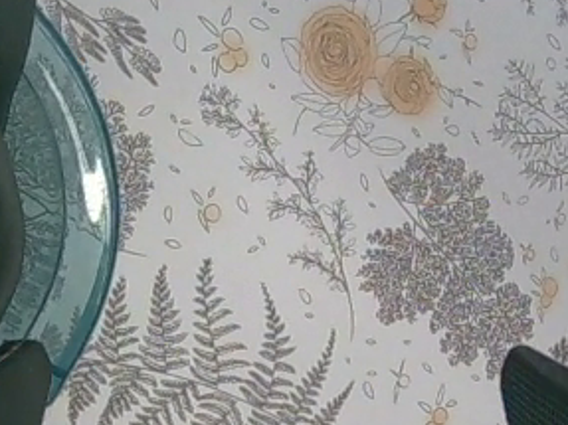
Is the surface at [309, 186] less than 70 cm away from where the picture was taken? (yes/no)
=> Yes.
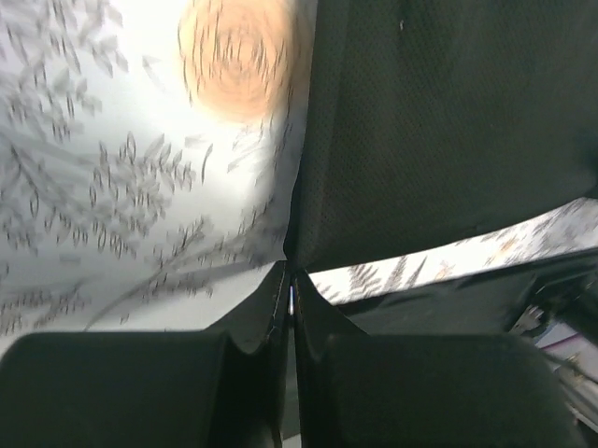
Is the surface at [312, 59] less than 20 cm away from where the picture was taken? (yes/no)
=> Yes.
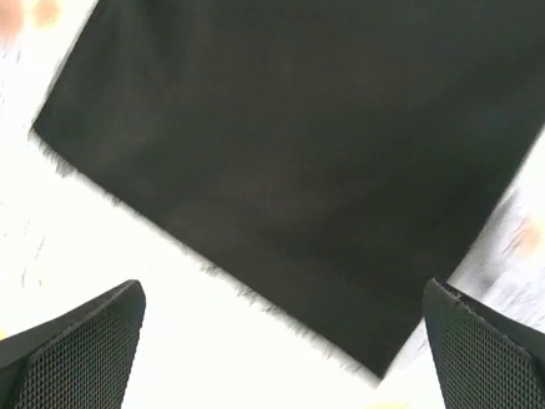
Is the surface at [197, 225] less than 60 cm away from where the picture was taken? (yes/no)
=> Yes.
